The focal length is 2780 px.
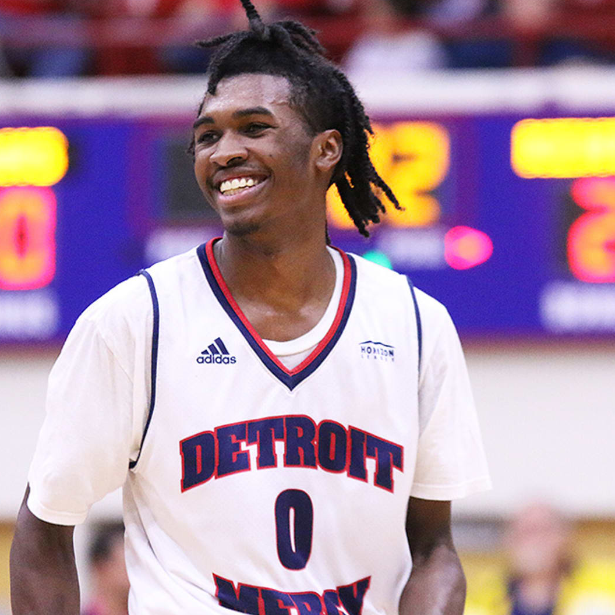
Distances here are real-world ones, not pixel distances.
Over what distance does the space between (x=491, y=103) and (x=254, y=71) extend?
8.02 m

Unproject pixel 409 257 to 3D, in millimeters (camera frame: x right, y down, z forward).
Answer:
(487, -241, 13304)

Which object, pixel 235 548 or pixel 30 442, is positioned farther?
pixel 30 442

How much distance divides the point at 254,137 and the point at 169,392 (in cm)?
55

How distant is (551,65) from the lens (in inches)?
576

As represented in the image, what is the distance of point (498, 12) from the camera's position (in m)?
16.0

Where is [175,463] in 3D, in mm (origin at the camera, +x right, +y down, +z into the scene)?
(-260, 309, 5480)

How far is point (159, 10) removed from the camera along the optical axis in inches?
652

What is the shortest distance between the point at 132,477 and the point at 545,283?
306 inches

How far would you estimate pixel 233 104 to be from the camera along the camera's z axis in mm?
5615

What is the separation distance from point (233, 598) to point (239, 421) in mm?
359

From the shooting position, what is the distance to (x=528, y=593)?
1195 cm

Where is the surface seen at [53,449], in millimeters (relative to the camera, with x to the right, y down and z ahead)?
(-496, 278, 5415)

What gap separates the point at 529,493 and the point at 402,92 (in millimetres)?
2087

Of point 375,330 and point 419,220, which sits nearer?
point 375,330

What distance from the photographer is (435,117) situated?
13.5m

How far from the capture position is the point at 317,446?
5.57 m

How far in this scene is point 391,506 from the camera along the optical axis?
5.72 metres

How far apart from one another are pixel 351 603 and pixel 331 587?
77 mm

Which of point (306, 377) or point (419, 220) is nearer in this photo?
point (306, 377)

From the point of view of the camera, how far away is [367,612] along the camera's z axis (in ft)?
18.5
